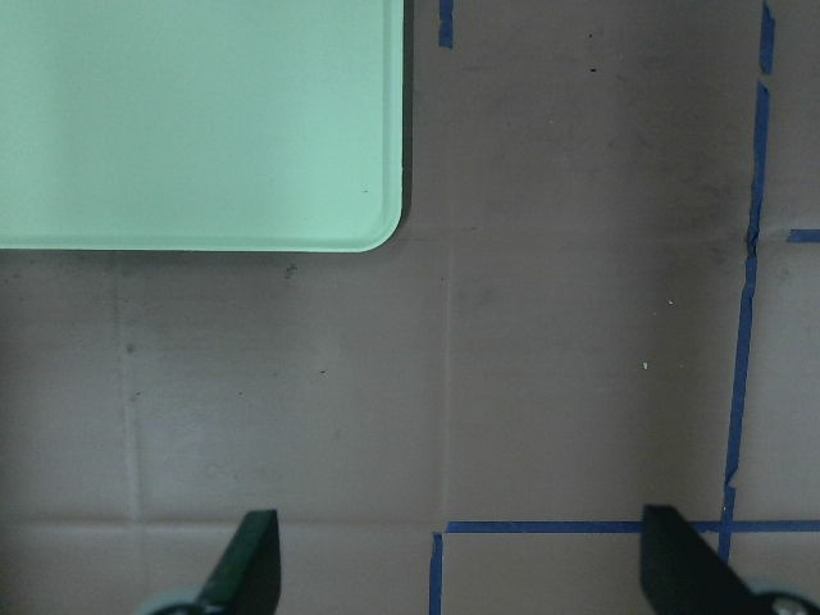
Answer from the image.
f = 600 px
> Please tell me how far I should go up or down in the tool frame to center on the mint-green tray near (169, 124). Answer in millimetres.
163 millimetres up
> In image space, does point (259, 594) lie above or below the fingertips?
below
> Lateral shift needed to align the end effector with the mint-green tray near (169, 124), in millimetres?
191 millimetres to the left
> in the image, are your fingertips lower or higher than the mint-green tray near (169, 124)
lower
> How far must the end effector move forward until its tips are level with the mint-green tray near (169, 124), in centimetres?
28.8 centimetres
